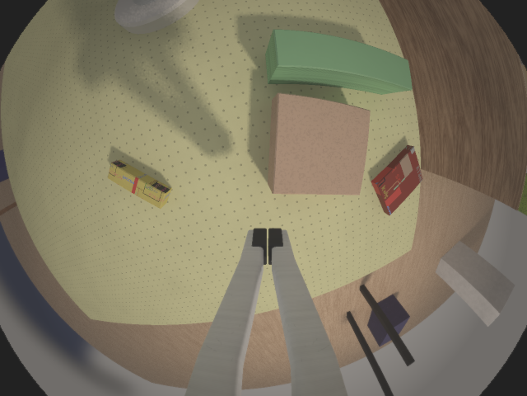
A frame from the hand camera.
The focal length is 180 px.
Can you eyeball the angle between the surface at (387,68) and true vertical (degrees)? 90°
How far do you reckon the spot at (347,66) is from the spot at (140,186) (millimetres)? 180 millimeters
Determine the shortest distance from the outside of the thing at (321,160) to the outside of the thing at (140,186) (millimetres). 86 millimeters
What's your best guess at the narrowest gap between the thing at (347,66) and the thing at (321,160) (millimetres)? 14 millimeters
